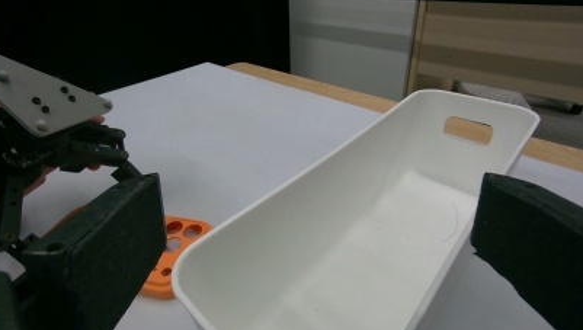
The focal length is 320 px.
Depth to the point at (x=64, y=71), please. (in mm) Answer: 998
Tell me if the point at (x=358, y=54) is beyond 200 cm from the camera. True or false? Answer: False.
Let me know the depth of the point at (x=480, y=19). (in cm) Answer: 120.3
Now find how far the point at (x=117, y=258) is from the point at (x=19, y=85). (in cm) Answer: 20.8
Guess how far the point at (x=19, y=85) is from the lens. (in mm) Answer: 203
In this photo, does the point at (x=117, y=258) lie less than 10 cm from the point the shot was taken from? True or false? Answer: True.
